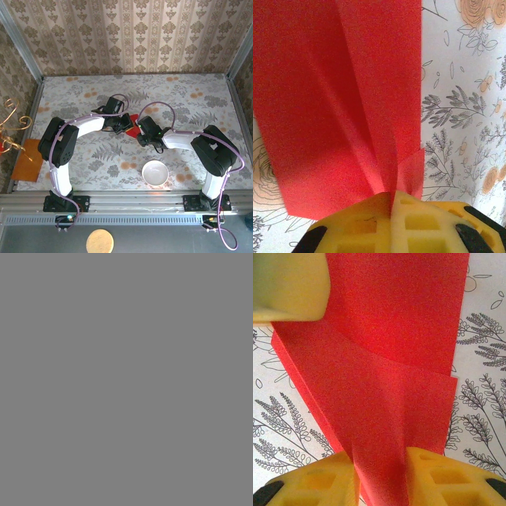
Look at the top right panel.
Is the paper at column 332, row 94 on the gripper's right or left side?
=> left
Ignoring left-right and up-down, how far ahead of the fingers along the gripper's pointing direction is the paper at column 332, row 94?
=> I'd say 0.027 m.
